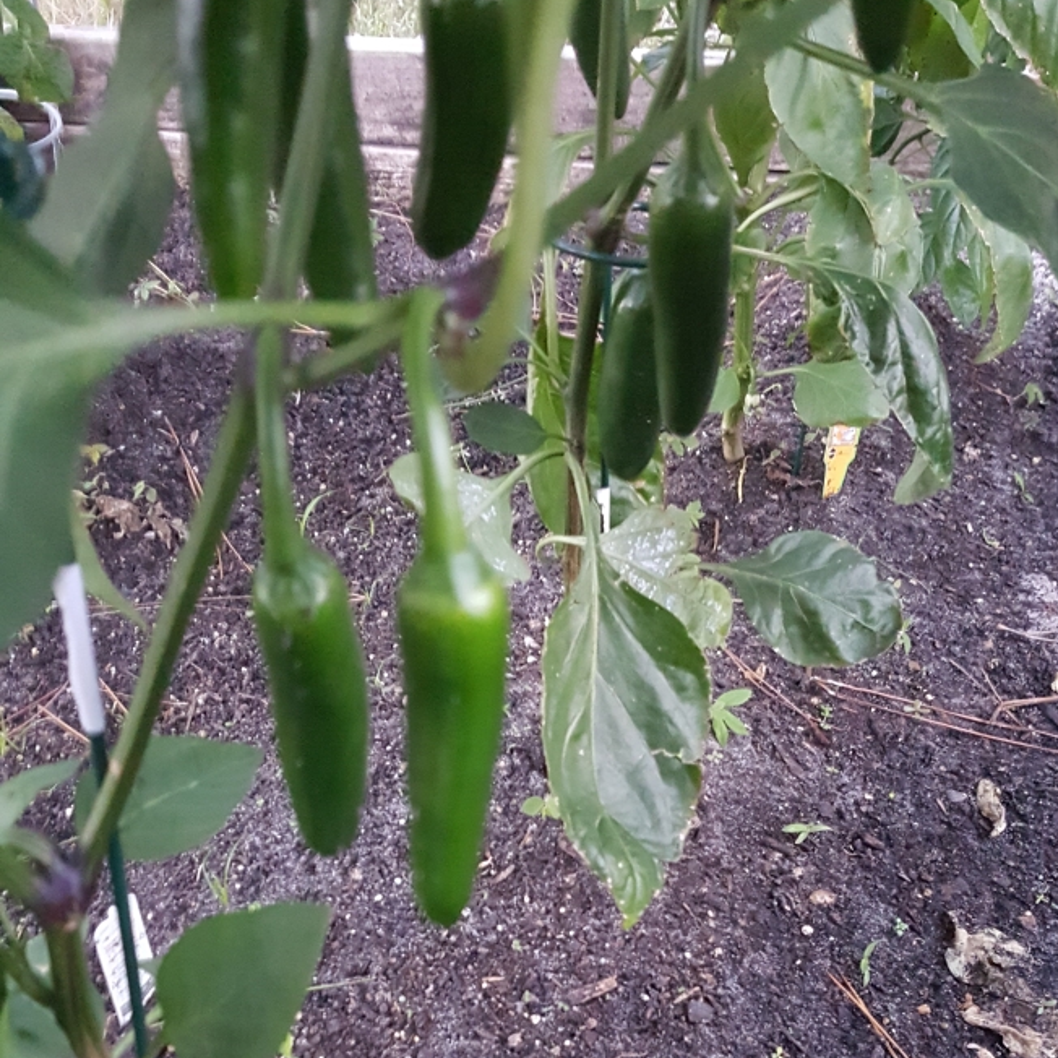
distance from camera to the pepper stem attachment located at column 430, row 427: 30.0cm
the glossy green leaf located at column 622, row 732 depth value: 58.9cm
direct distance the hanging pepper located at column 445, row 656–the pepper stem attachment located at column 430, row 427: 4.4cm
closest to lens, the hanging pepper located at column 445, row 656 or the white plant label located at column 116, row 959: the hanging pepper
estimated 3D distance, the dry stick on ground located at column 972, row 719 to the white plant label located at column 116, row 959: 46.8cm
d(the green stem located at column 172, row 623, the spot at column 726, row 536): 68.3cm
